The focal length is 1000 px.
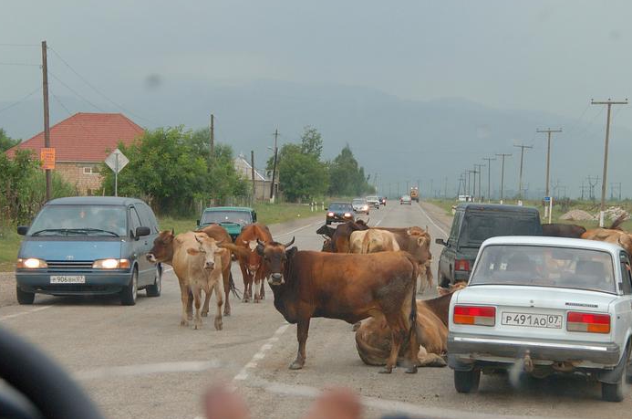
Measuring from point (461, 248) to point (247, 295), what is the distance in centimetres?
438

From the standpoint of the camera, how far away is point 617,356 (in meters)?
9.65

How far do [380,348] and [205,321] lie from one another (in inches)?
195

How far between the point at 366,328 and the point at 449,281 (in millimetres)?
8277

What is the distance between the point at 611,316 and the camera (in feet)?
31.5

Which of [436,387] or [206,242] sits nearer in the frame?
[436,387]

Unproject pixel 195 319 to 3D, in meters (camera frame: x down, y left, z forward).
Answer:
(1.73, 1.88, 15.84)

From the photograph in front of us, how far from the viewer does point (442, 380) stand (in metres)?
11.6

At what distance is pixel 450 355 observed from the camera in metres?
10.1

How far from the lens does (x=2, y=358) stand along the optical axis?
1.86 meters

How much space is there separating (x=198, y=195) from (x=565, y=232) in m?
32.6

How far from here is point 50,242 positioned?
1871cm

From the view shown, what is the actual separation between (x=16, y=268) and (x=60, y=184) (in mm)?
27878

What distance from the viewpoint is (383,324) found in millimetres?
12427

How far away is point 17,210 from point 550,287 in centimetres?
3187

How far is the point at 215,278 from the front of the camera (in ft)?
52.7

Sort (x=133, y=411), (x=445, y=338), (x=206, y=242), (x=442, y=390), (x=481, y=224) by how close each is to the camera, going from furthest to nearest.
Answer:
1. (x=481, y=224)
2. (x=206, y=242)
3. (x=445, y=338)
4. (x=442, y=390)
5. (x=133, y=411)

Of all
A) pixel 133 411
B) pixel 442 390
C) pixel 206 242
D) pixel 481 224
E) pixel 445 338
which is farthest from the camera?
pixel 481 224

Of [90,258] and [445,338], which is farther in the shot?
[90,258]

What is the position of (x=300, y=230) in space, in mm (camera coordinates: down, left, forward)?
(1072, 784, 51384)

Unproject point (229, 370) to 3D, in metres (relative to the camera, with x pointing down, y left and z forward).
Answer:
(1.83, 0.99, 11.51)

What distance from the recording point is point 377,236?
64.3ft

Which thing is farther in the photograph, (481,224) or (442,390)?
(481,224)
